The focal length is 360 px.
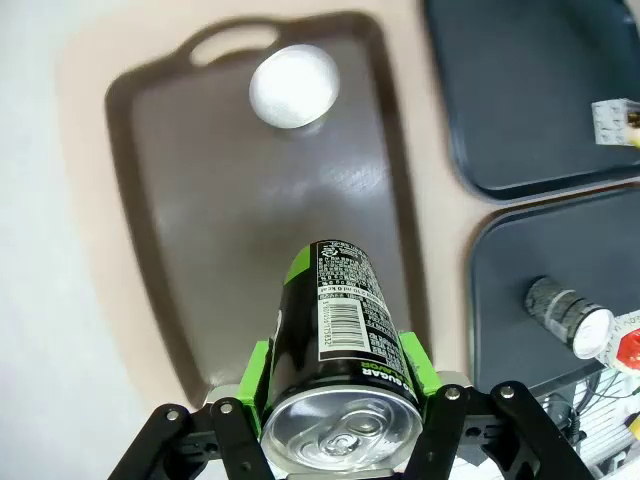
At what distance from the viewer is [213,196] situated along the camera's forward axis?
0.35 m

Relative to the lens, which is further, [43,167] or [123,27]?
[43,167]

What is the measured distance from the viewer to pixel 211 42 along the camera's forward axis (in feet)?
1.02

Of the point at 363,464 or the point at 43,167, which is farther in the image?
the point at 43,167

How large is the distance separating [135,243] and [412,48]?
34.5 cm

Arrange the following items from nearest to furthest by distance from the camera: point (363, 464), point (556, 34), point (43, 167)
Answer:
point (363, 464) → point (556, 34) → point (43, 167)

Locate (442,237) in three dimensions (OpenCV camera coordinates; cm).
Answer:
(12.8, -0.8, 36.4)

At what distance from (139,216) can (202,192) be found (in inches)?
2.92

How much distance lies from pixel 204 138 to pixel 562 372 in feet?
1.77

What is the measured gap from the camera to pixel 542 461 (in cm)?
6.2

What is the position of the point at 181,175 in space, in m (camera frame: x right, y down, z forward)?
(-0.141, -0.071, 0.347)

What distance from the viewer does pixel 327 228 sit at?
1.178ft

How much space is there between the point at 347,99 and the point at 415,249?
0.16 metres

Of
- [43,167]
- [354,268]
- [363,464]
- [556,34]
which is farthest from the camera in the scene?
[43,167]

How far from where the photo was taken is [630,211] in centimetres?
35.1

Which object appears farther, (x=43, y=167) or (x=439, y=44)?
(x=43, y=167)

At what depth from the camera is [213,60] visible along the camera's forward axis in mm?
318

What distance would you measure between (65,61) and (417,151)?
1.378ft

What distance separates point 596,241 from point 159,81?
540 millimetres

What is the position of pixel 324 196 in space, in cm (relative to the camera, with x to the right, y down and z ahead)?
(0.4, -4.7, 35.1)

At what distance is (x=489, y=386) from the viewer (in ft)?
1.33

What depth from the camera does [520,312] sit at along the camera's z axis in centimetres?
38.2

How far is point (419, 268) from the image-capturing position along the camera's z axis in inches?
14.38
